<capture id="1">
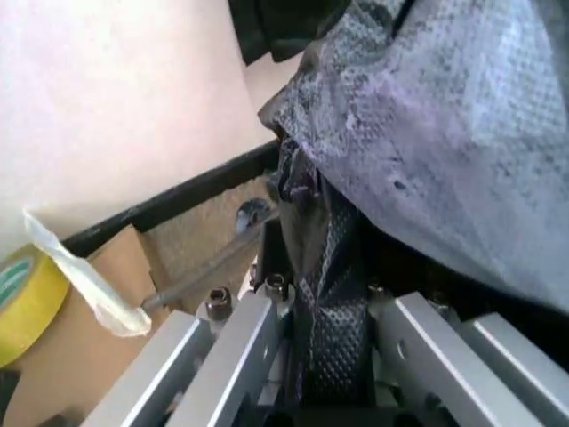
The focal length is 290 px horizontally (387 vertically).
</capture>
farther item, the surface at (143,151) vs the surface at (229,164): the surface at (229,164)
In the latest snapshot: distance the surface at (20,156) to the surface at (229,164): 25.4 cm
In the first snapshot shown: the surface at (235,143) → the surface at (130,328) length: 23.4 cm
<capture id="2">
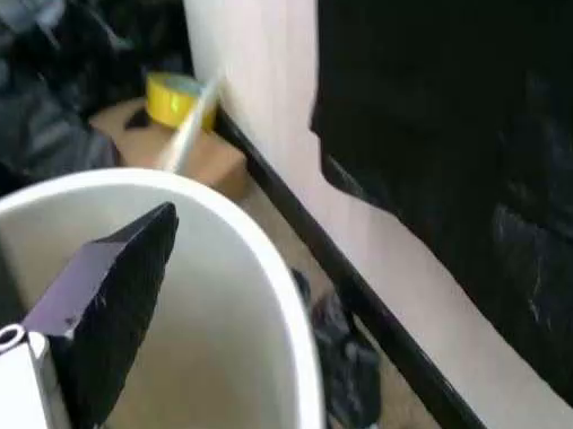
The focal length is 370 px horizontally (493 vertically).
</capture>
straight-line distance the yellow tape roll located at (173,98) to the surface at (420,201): 47.2 cm
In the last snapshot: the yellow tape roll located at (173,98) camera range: 60.7 cm
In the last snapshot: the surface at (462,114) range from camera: 20.3 cm
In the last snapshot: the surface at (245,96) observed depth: 57.6 cm
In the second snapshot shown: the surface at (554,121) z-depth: 16.4 cm
